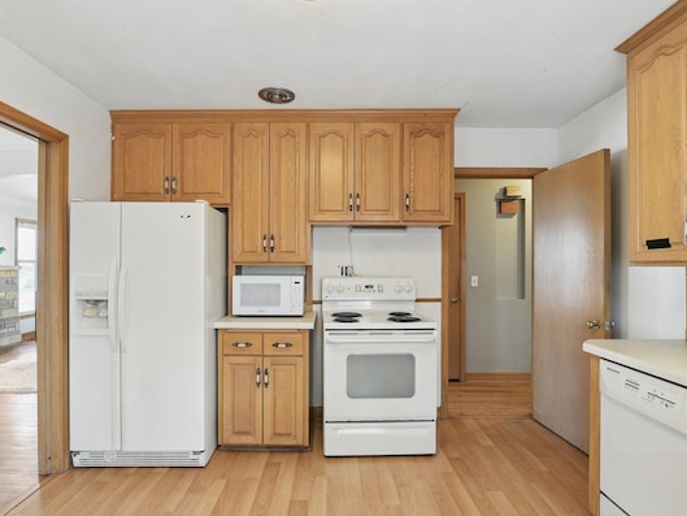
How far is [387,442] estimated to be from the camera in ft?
9.07

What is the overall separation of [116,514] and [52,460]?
736 millimetres

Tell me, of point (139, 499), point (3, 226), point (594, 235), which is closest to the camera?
point (139, 499)

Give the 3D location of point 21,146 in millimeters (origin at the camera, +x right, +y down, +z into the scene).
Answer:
(-2944, -1021, 3803)

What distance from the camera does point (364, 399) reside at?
9.07ft

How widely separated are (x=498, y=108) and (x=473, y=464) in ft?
7.90

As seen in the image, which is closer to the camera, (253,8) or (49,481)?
(253,8)

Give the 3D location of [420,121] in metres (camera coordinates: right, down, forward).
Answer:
(0.55, -0.99, 3.14)

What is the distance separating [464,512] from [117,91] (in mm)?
3177

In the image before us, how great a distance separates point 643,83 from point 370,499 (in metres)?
2.50

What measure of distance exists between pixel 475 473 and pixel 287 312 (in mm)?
1561

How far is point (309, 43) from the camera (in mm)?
2149

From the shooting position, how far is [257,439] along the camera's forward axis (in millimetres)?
2808

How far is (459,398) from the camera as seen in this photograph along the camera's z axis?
405 centimetres

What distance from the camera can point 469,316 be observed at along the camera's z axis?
185 inches

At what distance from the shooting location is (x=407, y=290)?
3397mm

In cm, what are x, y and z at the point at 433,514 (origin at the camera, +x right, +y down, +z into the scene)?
(45, 129, 217)

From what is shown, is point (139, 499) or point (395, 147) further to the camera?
point (395, 147)

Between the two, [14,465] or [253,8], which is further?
[14,465]

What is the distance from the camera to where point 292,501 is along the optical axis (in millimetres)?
2258

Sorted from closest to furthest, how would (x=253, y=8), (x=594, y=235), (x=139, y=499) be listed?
(x=253, y=8), (x=139, y=499), (x=594, y=235)

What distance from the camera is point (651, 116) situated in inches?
81.8

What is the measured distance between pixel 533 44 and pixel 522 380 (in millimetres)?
3538
